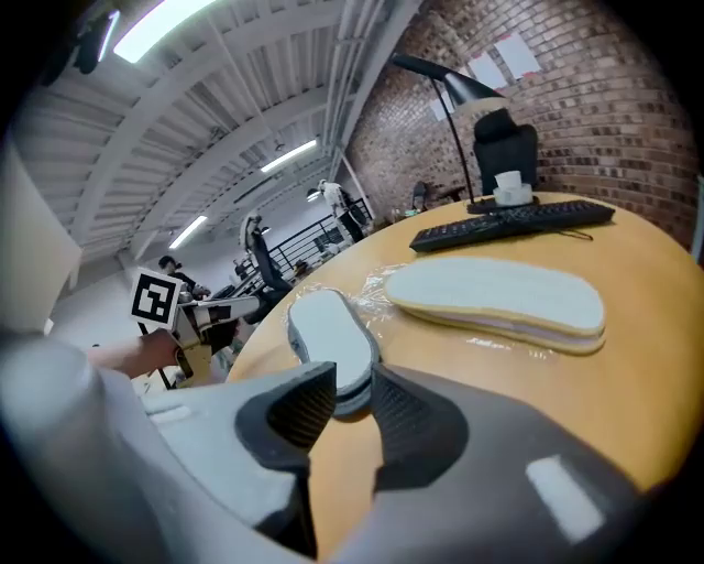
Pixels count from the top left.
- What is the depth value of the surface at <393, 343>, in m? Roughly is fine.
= 0.2
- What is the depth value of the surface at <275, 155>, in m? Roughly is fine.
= 3.4
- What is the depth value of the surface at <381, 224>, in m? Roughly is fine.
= 4.5
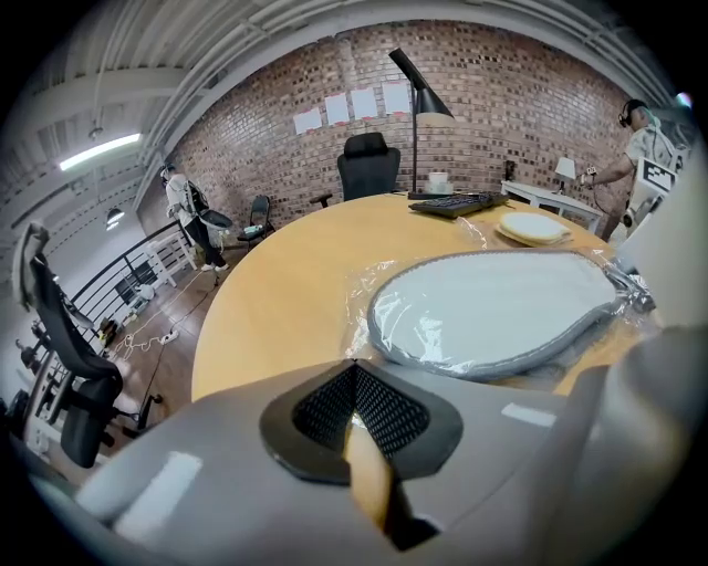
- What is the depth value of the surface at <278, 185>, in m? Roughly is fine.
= 1.9
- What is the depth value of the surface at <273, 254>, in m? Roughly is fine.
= 0.3
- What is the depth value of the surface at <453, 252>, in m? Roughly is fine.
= 0.2
